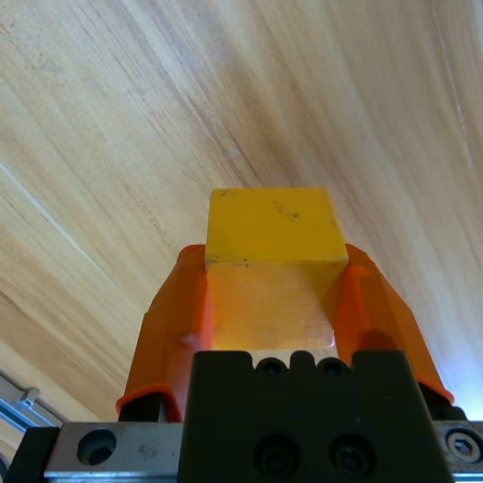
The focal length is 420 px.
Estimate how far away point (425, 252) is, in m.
0.230
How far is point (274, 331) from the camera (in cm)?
13.9
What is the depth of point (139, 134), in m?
0.194
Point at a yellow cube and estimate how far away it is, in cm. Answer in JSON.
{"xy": [277, 256], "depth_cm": 12.1}
